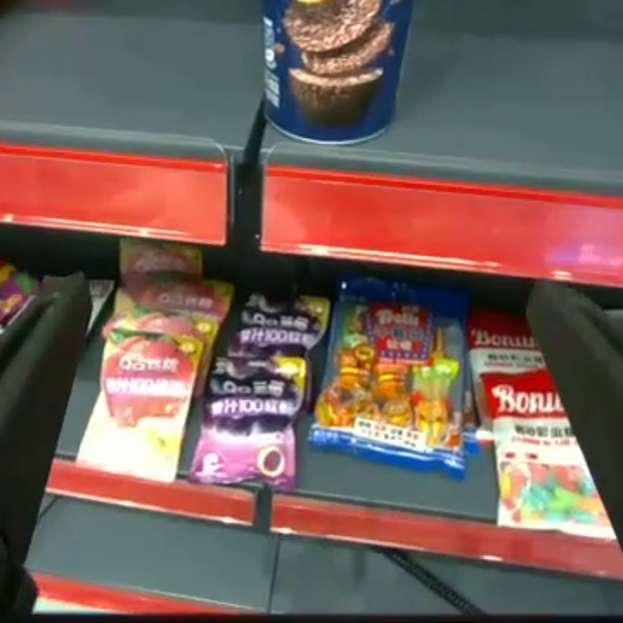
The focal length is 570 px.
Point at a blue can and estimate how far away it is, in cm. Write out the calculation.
Position in the image: (336, 64)
Endpoints: (265, 72), (400, 72)
Span in the image = 400 − 265 = 135 px
True span ≈ 6.1 cm
Depth = focal length × true span / span in the image = 570 × 6.1 / 135 = 25.8 cm
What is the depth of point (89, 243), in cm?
79.6
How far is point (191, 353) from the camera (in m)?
0.65
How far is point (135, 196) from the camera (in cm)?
28.6
